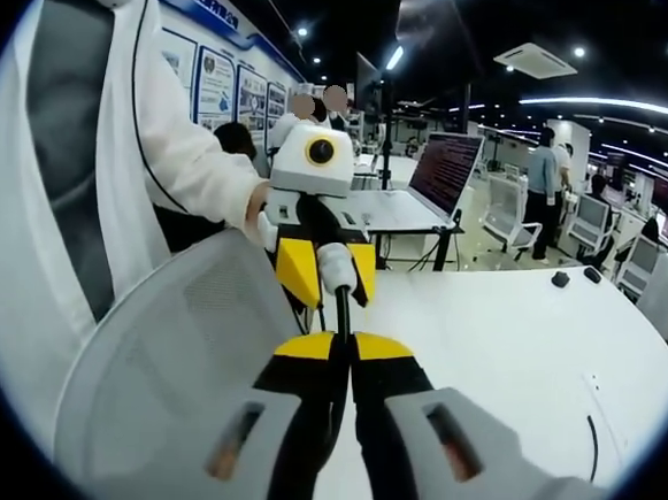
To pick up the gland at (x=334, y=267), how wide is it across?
2.0 cm
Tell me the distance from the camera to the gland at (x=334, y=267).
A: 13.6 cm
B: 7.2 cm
A
